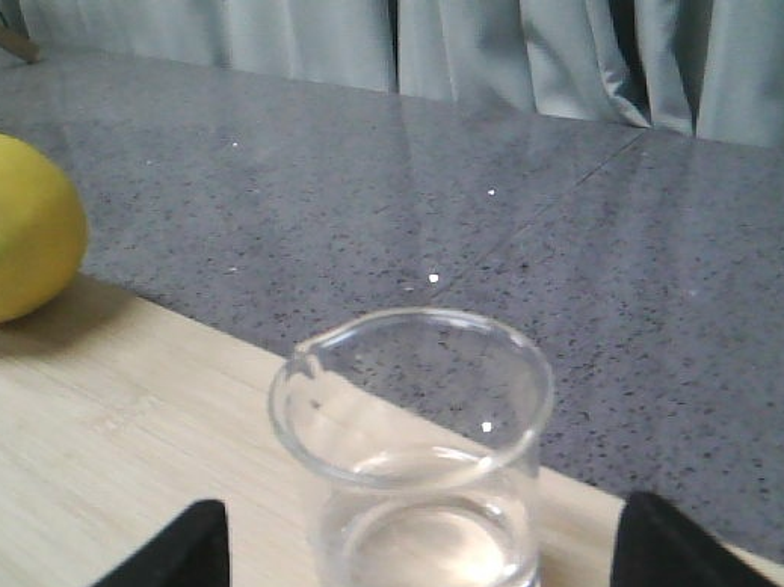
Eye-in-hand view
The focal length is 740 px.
Input: How far is the lemon beyond where the jaws currently end, along the gripper axis? A rough figure will do.
Output: 130 millimeters
Input: Calculate the tool-frame translation, excluding approach, that aligns the gripper with the lemon. A rough figure will do.
Output: 126 millimeters to the left; 26 millimeters up
